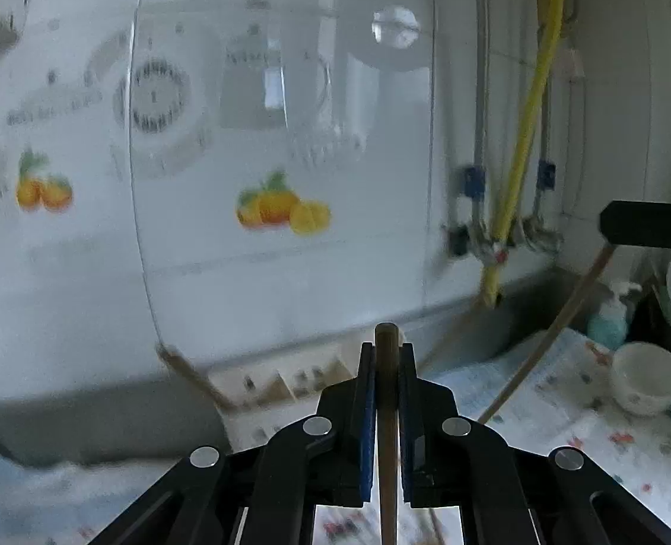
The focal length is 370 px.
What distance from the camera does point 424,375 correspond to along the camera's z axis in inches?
19.29

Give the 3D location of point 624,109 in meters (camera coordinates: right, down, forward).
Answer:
(0.452, -0.264, 0.404)

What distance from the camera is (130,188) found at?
0.287 meters

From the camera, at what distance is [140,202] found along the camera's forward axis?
295mm

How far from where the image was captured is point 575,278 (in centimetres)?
56.0

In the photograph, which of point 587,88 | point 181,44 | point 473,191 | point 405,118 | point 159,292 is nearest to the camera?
point 181,44

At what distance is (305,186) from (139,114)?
0.595 feet

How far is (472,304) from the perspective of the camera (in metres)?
0.497

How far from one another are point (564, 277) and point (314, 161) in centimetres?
51.0

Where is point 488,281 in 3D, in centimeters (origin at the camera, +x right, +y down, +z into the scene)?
(22.7, 1.5, 51.3)

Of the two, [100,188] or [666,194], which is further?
[666,194]

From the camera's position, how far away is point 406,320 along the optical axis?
464 millimetres

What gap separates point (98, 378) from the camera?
32.0cm

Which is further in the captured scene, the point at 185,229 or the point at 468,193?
the point at 468,193

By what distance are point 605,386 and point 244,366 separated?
500mm

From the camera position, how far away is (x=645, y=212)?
0.110 m

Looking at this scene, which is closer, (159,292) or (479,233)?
(159,292)

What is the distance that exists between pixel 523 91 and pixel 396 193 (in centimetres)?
27.8

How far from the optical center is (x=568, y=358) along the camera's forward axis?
464 mm

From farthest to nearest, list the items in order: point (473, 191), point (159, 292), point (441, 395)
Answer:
point (473, 191)
point (159, 292)
point (441, 395)

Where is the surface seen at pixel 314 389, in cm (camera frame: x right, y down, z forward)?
(-2.4, 11.9, 36.0)

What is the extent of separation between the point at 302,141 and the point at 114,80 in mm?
198

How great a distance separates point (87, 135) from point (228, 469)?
1.027 ft
